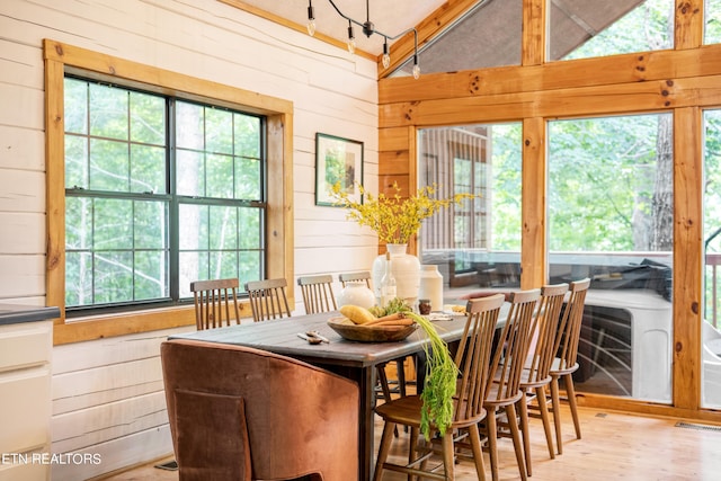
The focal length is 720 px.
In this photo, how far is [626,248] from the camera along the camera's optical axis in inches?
197

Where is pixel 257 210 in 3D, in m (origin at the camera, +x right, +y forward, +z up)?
(-0.70, 4.88, 0.21)

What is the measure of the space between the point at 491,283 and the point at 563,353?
4.90 ft

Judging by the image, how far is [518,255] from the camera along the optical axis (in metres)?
5.39

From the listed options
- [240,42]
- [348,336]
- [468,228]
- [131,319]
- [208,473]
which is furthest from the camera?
[468,228]

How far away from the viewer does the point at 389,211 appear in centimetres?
373

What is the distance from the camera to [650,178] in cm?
495

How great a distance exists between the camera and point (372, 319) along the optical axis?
3041 millimetres

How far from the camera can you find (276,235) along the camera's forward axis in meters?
4.91

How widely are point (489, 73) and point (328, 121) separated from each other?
4.13ft

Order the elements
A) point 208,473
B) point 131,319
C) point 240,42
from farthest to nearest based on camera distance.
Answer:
point 240,42, point 131,319, point 208,473

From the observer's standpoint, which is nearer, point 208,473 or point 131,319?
point 208,473

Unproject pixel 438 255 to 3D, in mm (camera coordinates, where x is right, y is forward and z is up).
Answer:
(621, 5727, -116)

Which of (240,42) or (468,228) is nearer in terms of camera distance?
(240,42)

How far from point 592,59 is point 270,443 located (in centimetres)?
380

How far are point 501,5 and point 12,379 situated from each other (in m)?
4.29

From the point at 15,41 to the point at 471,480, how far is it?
3.01 m

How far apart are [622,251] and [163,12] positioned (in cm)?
336

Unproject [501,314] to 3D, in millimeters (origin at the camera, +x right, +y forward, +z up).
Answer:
(759, 3877, -399)

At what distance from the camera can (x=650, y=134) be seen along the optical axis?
495cm

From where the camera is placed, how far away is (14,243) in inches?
128

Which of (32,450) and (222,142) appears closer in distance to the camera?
(32,450)

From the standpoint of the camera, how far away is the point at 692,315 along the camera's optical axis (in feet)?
15.7
